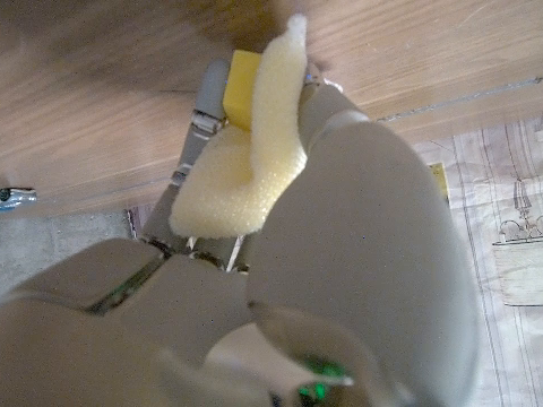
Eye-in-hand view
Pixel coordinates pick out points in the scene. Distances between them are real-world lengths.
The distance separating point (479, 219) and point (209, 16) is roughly 57.2 cm.
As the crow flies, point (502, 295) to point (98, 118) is 65.6 cm.
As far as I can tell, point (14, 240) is 54.7 cm from the camera.
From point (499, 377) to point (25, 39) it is 73.6 cm.
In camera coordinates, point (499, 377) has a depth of 46.4 cm.
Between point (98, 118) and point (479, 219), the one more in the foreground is point (98, 118).
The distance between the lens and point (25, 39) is 9.8 cm.
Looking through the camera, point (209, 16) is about 10.2 cm away.
